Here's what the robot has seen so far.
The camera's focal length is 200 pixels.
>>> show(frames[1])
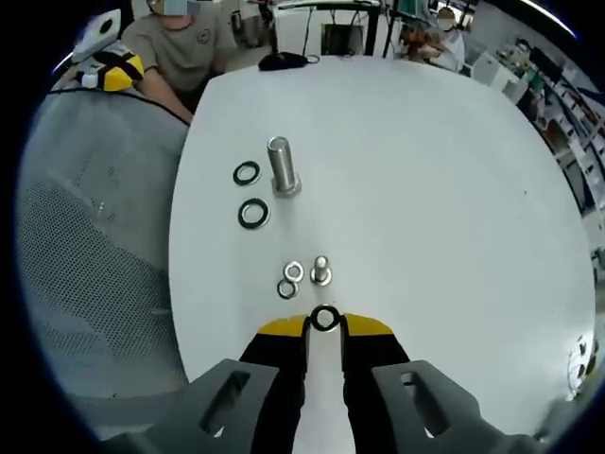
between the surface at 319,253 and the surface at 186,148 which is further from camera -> the surface at 186,148
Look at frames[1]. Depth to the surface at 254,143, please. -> 24.9 cm
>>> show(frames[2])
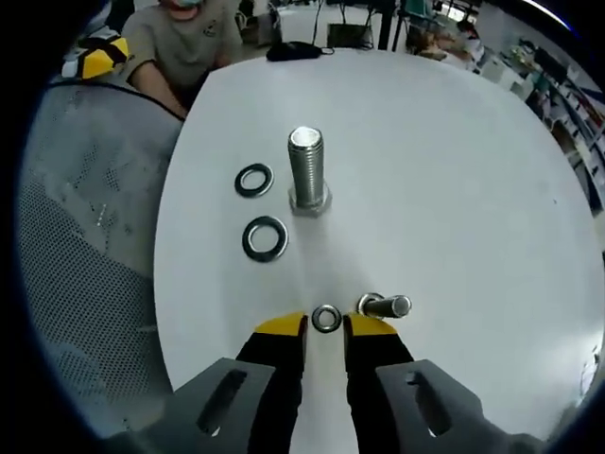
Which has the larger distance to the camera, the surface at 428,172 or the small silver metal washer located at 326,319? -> the surface at 428,172
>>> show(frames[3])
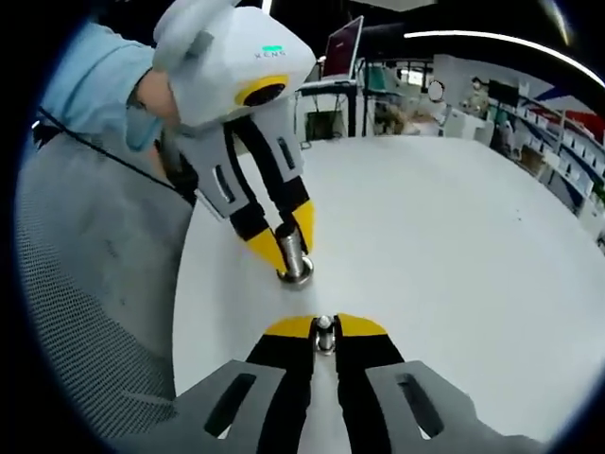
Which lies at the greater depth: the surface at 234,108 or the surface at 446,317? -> the surface at 446,317
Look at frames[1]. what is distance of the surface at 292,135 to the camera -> 25.2 cm
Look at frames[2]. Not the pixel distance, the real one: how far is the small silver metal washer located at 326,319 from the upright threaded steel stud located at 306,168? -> 9.6 cm
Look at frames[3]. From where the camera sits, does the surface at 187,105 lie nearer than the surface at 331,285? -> yes
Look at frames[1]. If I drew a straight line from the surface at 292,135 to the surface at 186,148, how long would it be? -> 17.7 cm
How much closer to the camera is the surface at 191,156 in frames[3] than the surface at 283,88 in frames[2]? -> 14.0 cm
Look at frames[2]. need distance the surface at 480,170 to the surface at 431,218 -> 12.1 cm
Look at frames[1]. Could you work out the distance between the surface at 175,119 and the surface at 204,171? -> 15.8 cm
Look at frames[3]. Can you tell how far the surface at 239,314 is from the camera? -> 17.1 cm
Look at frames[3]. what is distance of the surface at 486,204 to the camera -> 29.9 cm
